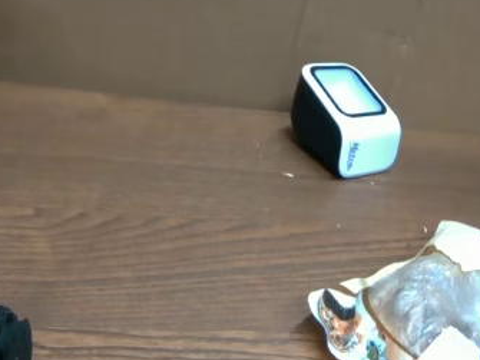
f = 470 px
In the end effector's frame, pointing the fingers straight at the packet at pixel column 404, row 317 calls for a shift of 4.1 in to the right and 5.8 in down.
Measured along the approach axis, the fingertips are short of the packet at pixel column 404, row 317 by 6.3 in.
